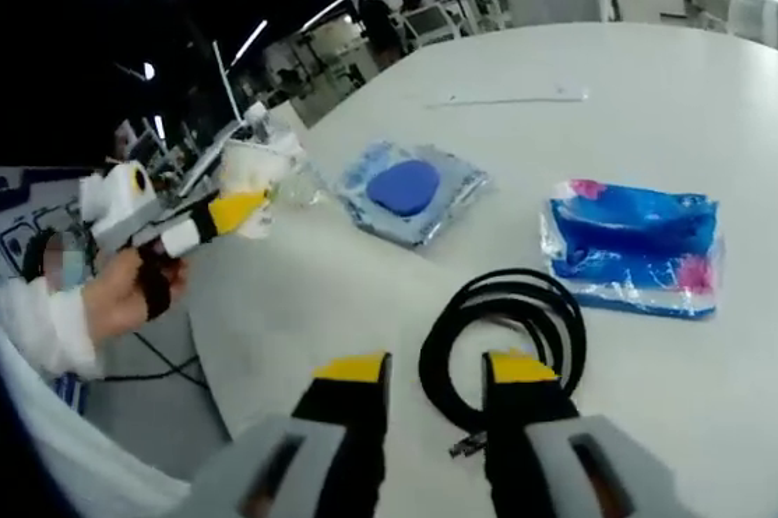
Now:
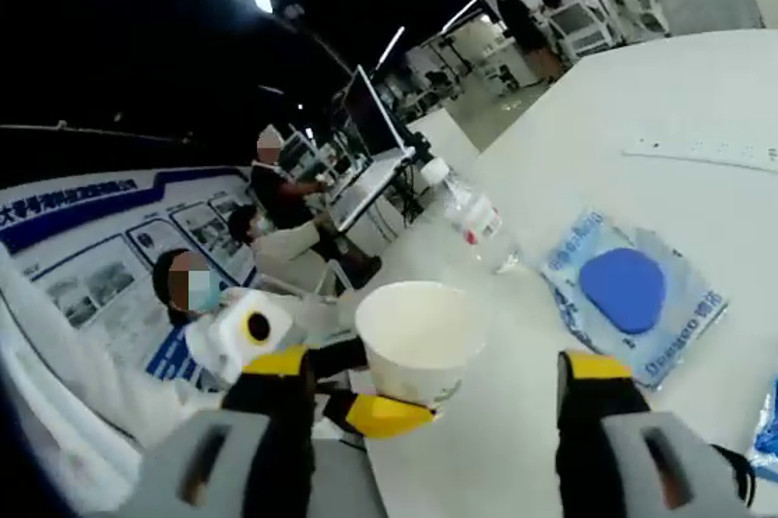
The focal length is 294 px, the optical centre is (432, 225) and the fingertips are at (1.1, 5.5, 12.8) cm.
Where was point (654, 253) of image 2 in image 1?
[431, 159]
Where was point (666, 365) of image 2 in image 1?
[436, 224]
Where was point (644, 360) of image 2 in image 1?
[418, 227]
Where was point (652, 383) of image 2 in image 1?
[423, 239]
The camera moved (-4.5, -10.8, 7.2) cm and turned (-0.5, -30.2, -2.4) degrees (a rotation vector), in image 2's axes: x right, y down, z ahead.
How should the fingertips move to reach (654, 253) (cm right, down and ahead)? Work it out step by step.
Same point in image 1: (431, 159)
Lens distortion: too large to triangulate
Depth by eye ≈ 23.1 cm
Right of the camera ≈ 22.1 cm
Down from the camera ≈ 2.8 cm
From the fingertips = (right, down, depth) - fingertips = (22.1, 2.8, 23.1) - (1.1, 5.5, 12.8) = (21.0, -2.7, 10.3) cm
Between the fingers? no
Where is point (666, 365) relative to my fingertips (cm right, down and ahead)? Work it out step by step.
Same point in image 1: (436, 224)
Lens distortion: too large to triangulate
Depth by eye ≈ 15.0 cm
Right of the camera ≈ 17.8 cm
Down from the camera ≈ 10.7 cm
From the fingertips = (right, down, depth) - fingertips = (17.8, 10.7, 15.0) - (1.1, 5.5, 12.8) = (16.7, 5.2, 2.2) cm
Between the fingers? no
